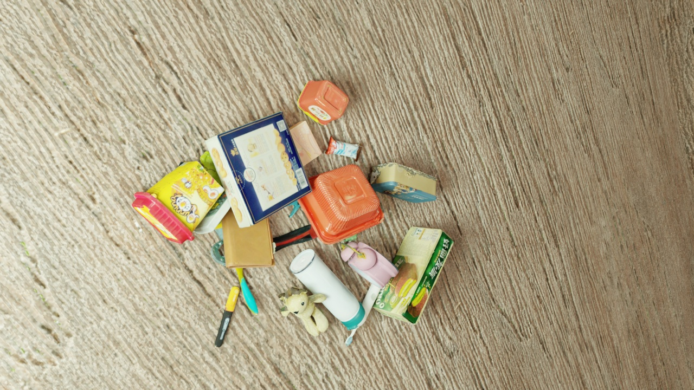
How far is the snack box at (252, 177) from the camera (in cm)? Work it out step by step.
Edges: (243, 125), (277, 211)
Real size across the line of sight ≈ 18.3 cm
Size in pixels = √((277 - 243)² + (211 - 125)²) = 92 px
Focal length ≈ 500 px
Depth = focal length × real size / size in pixels = 500 × 18.3 / 92 = 99.5 cm
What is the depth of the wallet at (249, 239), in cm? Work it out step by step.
Edges: (231, 207), (231, 268)
Real size across the line of sight ≈ 12.1 cm
Size in pixels = 268 - 207 = 61 px
Depth = focal length × real size / size in pixels = 500 × 12.1 / 61 = 99.2 cm
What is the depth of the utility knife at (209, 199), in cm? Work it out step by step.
Edges: (194, 161), (209, 232)
Real size across the line of sight ≈ 14.3 cm
Size in pixels = √((209 - 194)² + (232 - 161)²) = 73 px
Depth = focal length × real size / size in pixels = 500 × 14.3 / 73 = 97.9 cm
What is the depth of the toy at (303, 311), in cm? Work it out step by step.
Edges: (279, 297), (326, 297)
Real size across the line of sight ≈ 10.3 cm
Size in pixels = 326 - 279 = 47 px
Depth = focal length × real size / size in pixels = 500 × 10.3 / 47 = 109.6 cm
